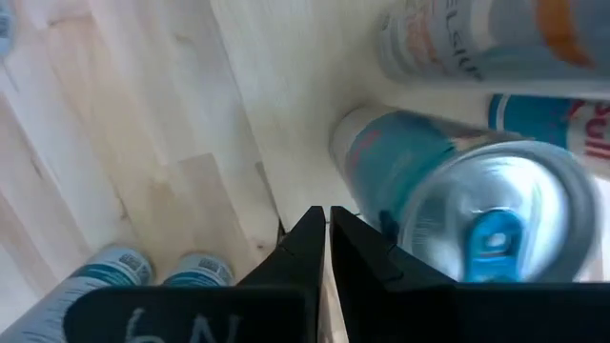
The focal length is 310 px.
### How far is the blue can at <477, 206> located from the surface at <484, 70>? Reply in plain English.
Measured in 3D, the distance from the blue can at <477, 206> to the surface at <484, 70> is 1.6 inches.

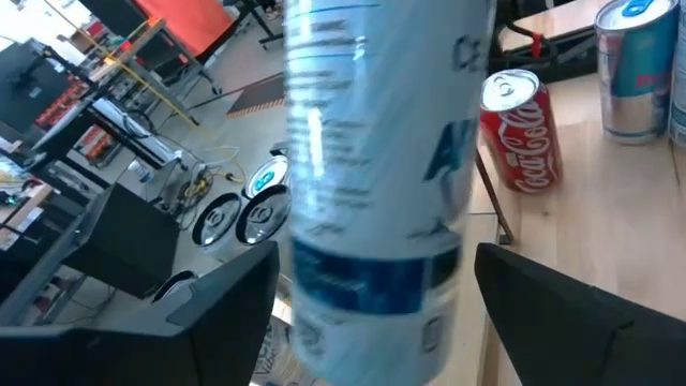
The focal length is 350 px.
### How far is the can at <374, 161> located from the surface at <642, 276>? Reply in plain English.
Measured in 3D, the distance from the can at <374, 161> to the surface at <642, 276> is 12.3 inches.

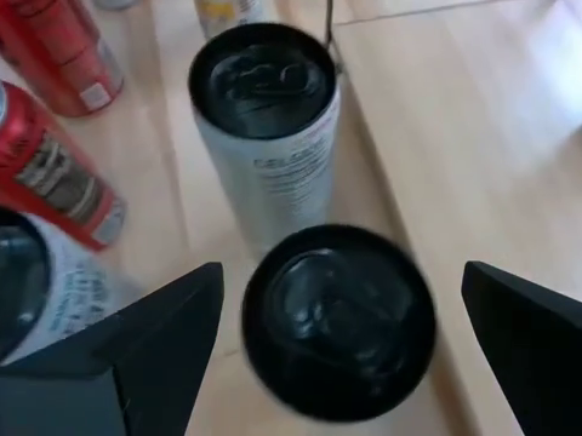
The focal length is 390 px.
### How far is the surface at <218, 103> located from the black-topped can at <340, 317>? Reply in plain English.
Measured in 3D, the distance from the surface at <218, 103> to the black-topped can at <340, 317> is 3.3 inches.

